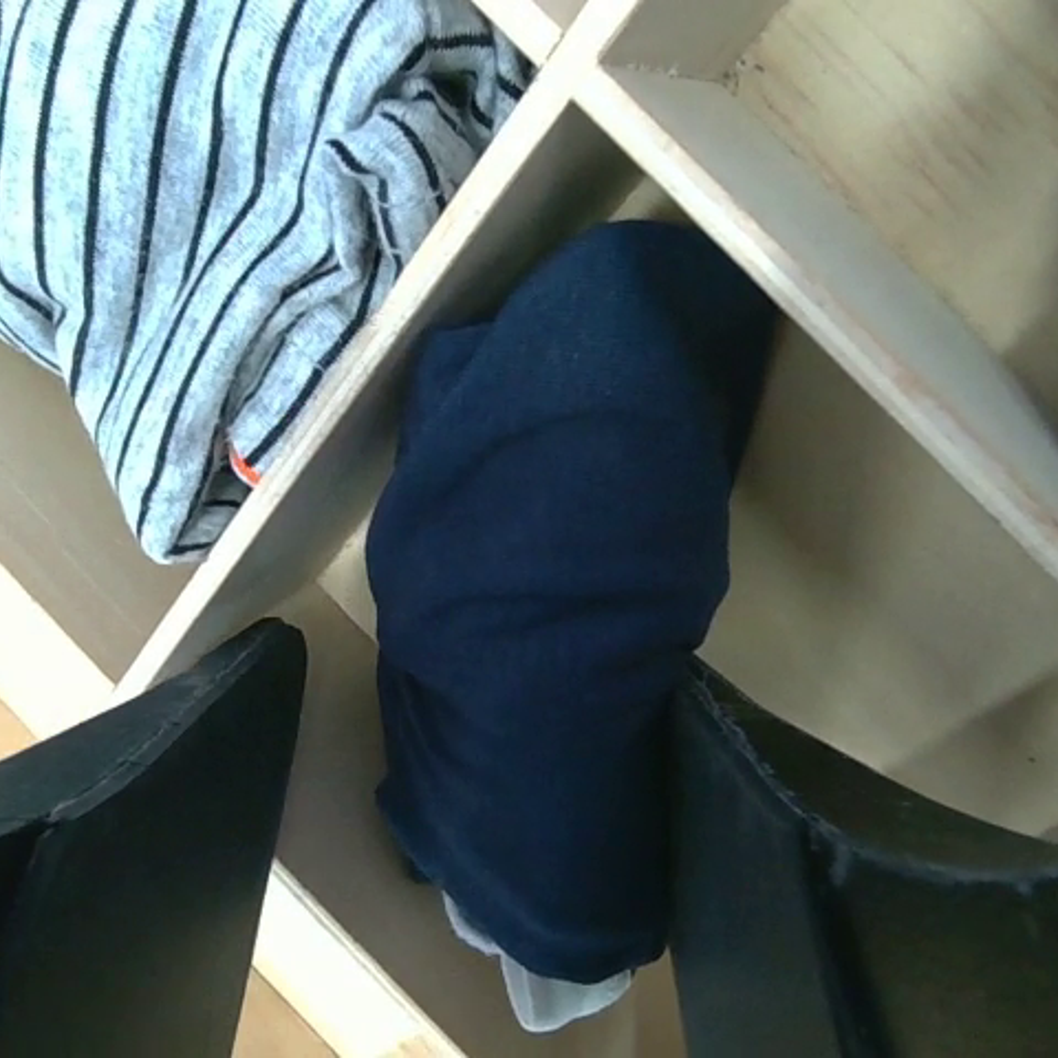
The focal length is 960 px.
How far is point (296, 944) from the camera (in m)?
0.228
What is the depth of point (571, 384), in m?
0.093
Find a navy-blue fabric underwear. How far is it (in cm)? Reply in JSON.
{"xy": [549, 486], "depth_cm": 9.5}
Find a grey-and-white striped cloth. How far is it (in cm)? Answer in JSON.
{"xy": [142, 199], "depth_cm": 10.9}
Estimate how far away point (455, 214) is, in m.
0.091
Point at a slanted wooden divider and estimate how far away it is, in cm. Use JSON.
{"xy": [296, 508], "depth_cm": 12.3}
